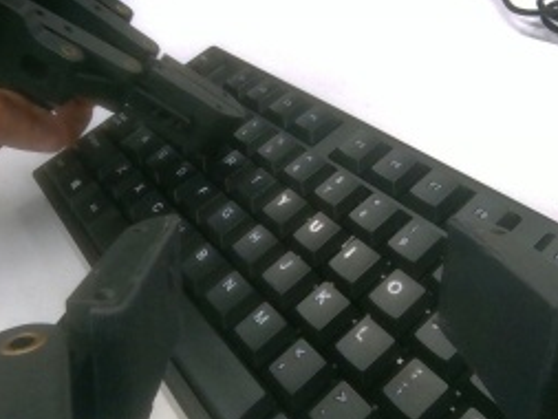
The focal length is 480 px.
State how much farther from the camera the spot at column 318, row 203 is than the spot at column 539, row 287. Answer in cm. No need to be exact. Leave out the unit.
11
Find how much deeper the spot at column 12, row 281 is than the spot at column 252, row 250 in this image. Answer in cm. No need to be exact. Leave out the unit.
5
Need depth of the spot at column 331, row 212 from the camera. Answer in cm. No need to be exact. Leave out the unit.
18
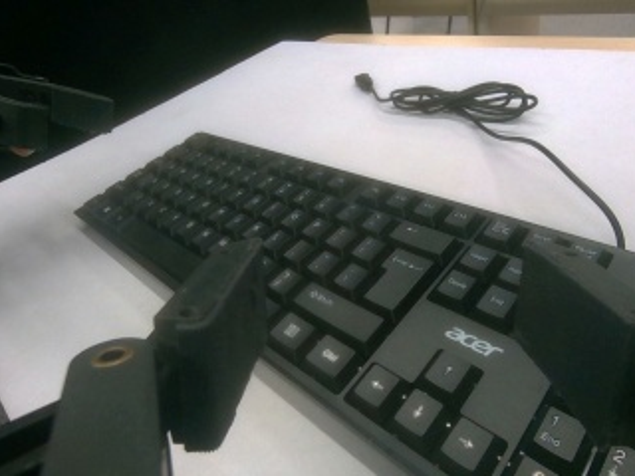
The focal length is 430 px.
State how much farther from the camera the spot at column 151, row 183 is than the spot at column 276, row 336. Answer in cm. No need to be exact. Leave out the unit.
15
Need depth of the spot at column 465, row 344 from the camera. Answer in cm. No need to be exact. Leave out the unit.
16
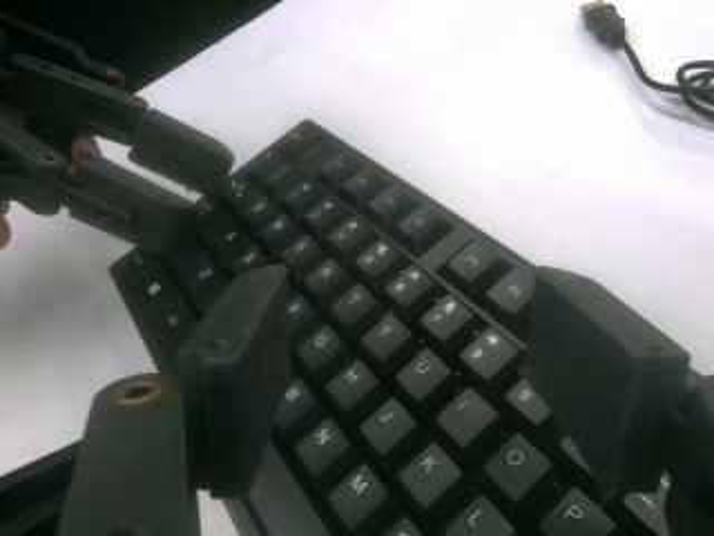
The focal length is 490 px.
State how much farther from the camera the spot at column 110, row 99 is than the spot at column 505, row 302. Answer in cm. No need to be exact. Leave out the unit.
4
Need depth of the spot at column 418, row 99 from the camera. Answer in cm. No need to be exact. Leave out the unit.
27
